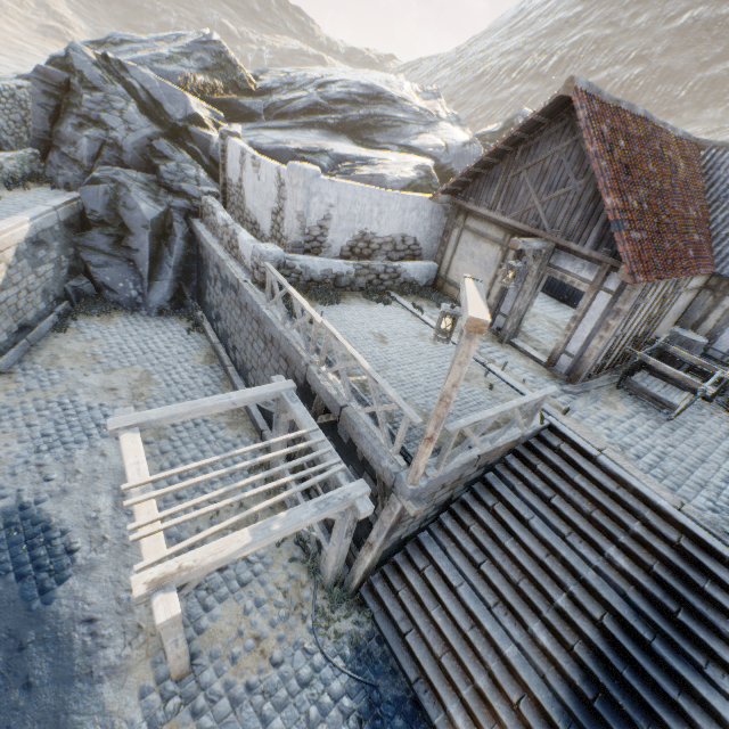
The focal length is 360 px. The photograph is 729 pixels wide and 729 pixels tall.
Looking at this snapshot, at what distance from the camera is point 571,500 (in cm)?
700

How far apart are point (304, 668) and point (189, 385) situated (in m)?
8.18

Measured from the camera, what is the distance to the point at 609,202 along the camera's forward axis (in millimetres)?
7230

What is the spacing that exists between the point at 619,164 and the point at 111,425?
11.0m

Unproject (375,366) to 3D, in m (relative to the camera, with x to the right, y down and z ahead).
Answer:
(0.25, 0.04, 8.35)

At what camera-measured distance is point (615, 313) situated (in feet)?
27.3

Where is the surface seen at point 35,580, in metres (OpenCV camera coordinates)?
(-5.89, 3.87, 6.54)

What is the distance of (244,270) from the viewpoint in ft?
36.7

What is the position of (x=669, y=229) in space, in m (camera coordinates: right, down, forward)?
(7.30, -3.23, 8.73)

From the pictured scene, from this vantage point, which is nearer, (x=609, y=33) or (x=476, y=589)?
(x=476, y=589)

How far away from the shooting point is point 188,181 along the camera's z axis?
1444 centimetres

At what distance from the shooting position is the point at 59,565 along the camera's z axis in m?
6.79

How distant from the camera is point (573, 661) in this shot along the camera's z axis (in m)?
5.83

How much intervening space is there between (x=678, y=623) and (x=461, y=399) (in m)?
4.85

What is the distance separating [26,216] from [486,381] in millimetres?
14262

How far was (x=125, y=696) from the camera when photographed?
556 cm

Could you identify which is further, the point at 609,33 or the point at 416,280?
the point at 609,33

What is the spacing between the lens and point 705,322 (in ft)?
36.3

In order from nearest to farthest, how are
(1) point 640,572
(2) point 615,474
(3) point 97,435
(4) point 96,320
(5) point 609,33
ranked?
(1) point 640,572
(2) point 615,474
(3) point 97,435
(4) point 96,320
(5) point 609,33

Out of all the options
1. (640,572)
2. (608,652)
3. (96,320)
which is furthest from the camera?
(96,320)

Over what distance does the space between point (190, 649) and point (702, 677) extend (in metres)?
7.90

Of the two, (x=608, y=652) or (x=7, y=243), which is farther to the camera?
(x=7, y=243)

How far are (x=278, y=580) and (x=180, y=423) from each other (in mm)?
5151
